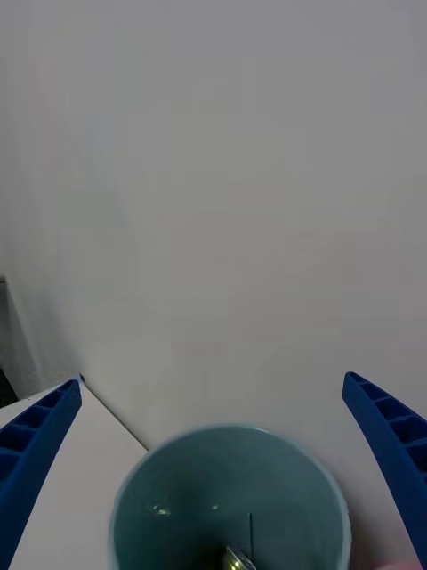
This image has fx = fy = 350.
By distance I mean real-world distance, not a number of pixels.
* **the spot at pixel [83, 490] to the spot at pixel [245, 261] straight line:** 0.452 m
* **distance the spot at pixel [155, 175] to the spot at pixel [173, 322]:** 0.178 m
* **the spot at pixel [94, 363] / the spot at pixel [159, 174] distance:** 0.492 m
